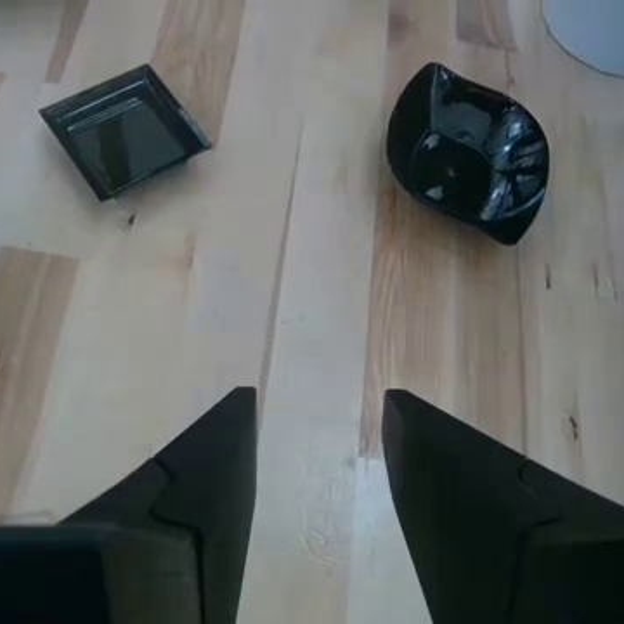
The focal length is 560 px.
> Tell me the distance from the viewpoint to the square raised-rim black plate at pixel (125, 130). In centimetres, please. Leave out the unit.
28.5
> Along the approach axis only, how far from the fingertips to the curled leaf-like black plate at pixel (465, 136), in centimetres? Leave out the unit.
21.5
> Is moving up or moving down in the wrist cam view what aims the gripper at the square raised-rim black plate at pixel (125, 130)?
up
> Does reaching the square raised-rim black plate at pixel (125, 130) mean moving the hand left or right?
left
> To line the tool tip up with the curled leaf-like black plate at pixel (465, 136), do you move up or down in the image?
up
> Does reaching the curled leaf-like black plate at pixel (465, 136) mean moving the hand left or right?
right
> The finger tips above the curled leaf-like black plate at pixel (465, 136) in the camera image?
no
